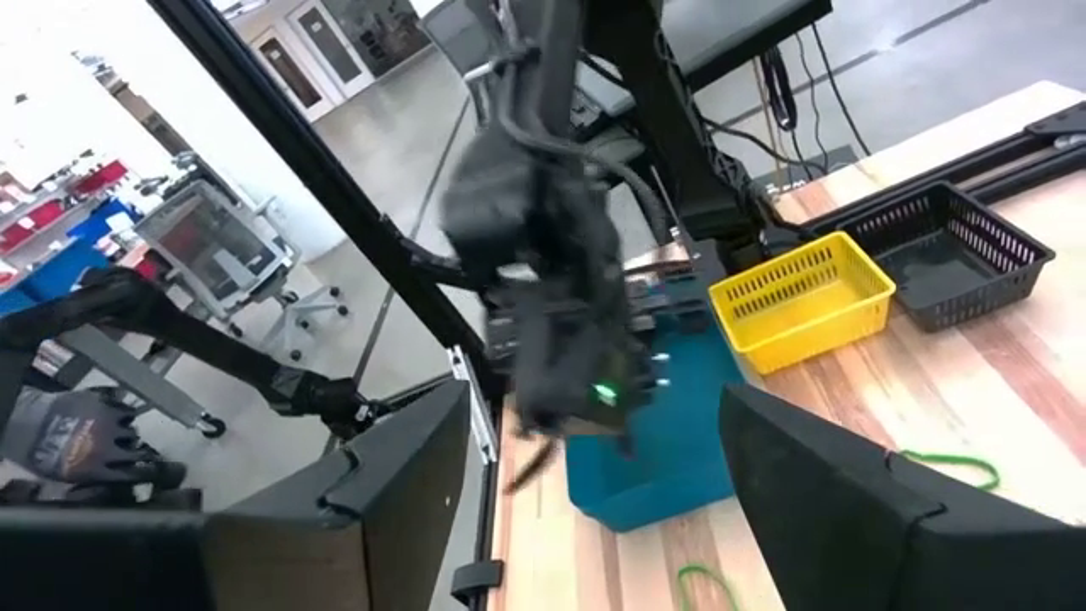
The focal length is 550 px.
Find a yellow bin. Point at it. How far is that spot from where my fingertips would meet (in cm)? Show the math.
Where the fingertips would meet: at (596, 402), depth ≈ 10.9 cm
Yellow bin: at (805, 302), depth ≈ 60.6 cm
Forward = object depth − fingertip depth = 60.6 − 10.9 = 49.7 cm
Right of the fingertips ≈ 27.9 cm
Down from the fingertips ≈ -2.5 cm
Distance = √(forward² + right² + down²) = √(49.7² + 27.9² + (-2.5)²) = 57.1 cm
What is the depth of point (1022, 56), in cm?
199.9
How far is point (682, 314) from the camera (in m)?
0.67
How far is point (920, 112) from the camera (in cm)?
206.1
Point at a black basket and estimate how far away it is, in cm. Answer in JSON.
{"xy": [962, 262], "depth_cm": 54.3}
